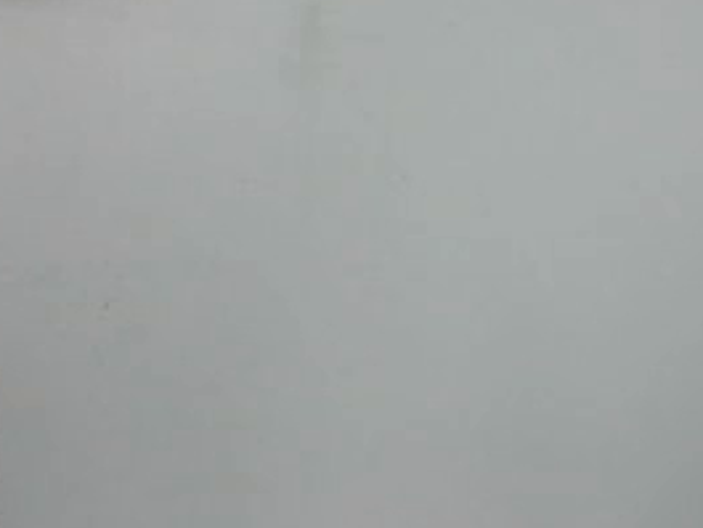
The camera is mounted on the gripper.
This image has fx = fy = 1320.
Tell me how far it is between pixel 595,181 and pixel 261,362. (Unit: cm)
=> 13.4
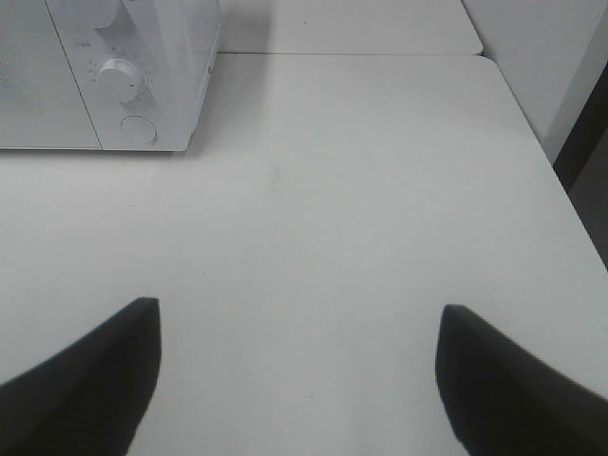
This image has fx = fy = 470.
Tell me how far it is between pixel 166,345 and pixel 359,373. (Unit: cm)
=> 15.4
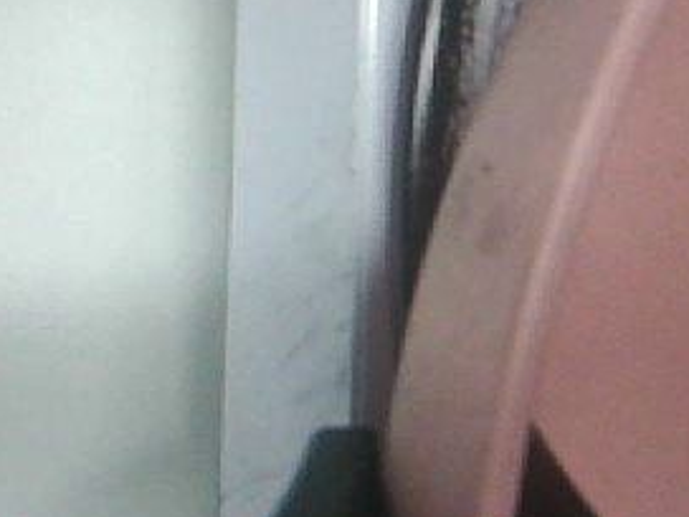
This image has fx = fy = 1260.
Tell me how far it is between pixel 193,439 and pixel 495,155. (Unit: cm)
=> 8.7
